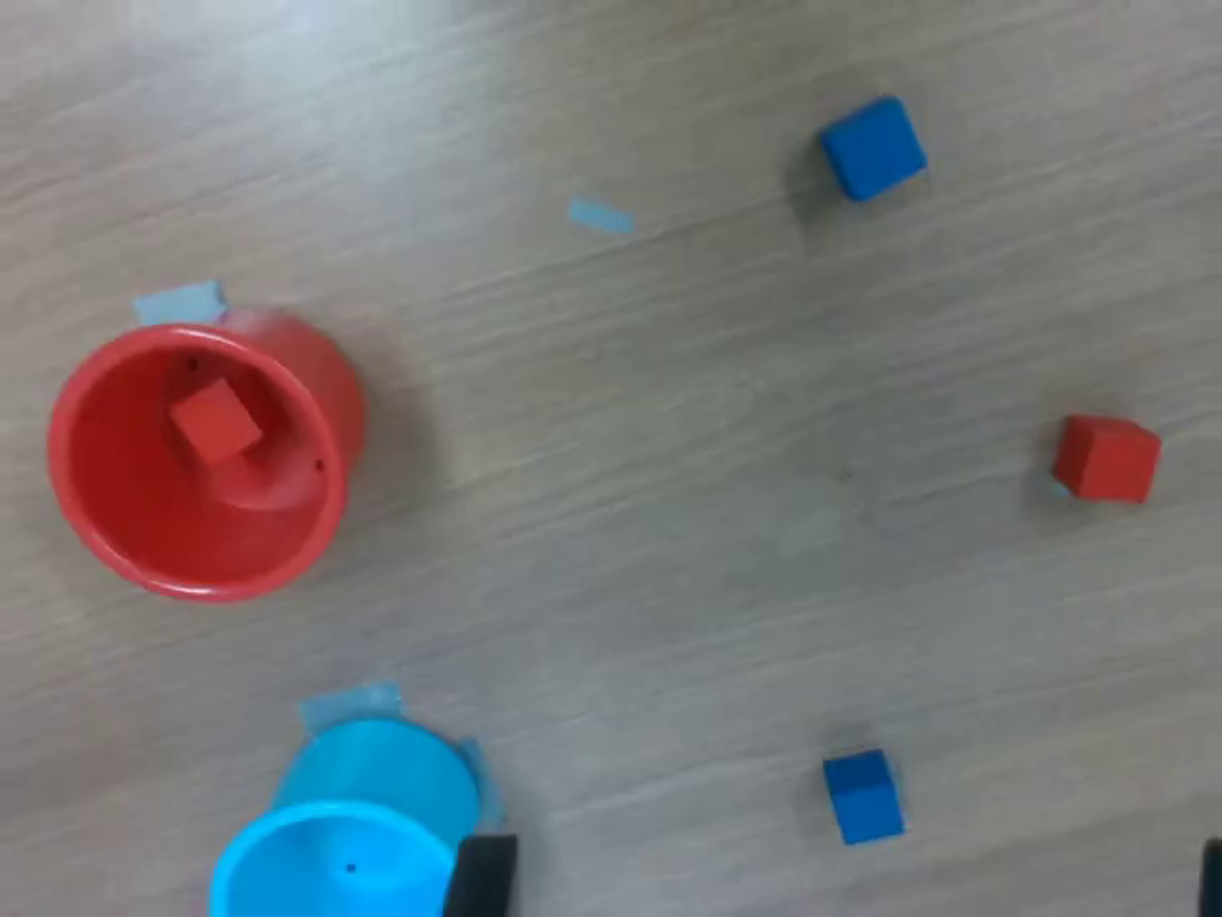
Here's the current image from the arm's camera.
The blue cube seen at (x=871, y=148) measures 0.028m across.
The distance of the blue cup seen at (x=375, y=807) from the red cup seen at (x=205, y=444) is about 0.145m.
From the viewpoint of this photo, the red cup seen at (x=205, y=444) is 0.421m away.
